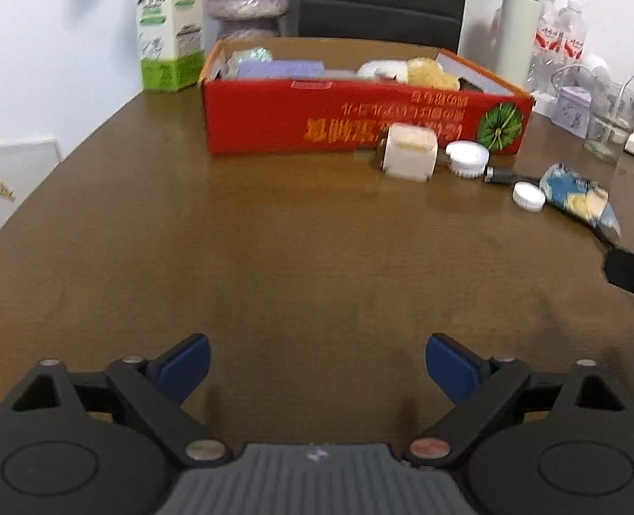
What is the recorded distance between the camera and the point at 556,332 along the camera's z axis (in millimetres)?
189

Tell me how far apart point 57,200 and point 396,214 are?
273 mm

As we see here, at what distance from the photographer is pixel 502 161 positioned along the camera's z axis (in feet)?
1.163

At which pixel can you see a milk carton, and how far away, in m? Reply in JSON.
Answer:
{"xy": [169, 13], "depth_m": 0.398}

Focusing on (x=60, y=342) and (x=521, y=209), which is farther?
(x=521, y=209)

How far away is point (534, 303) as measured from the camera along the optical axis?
8.12 inches

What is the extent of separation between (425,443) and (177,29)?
1.748 feet

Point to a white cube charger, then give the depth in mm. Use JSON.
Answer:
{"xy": [409, 152], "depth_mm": 294}

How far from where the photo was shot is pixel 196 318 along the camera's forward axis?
188 millimetres

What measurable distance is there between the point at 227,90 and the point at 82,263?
17.0cm

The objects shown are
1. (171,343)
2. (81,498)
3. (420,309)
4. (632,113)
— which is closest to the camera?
(81,498)

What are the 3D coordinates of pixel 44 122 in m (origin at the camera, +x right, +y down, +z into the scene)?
(-0.635, -0.307, 0.687)

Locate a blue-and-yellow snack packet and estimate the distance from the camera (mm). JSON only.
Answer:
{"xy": [578, 201], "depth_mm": 276}

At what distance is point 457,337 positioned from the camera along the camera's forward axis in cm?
18.7

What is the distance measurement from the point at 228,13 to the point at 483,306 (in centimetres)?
51.7

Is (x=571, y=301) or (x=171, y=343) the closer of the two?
(x=171, y=343)

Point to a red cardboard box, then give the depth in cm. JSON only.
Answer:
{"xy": [365, 126], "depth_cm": 31.8}

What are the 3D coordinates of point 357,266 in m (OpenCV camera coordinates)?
(0.023, 0.005, 0.224)

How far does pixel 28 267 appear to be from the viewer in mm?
204

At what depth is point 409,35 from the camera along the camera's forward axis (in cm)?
49.9

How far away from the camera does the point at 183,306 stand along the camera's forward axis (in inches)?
7.62
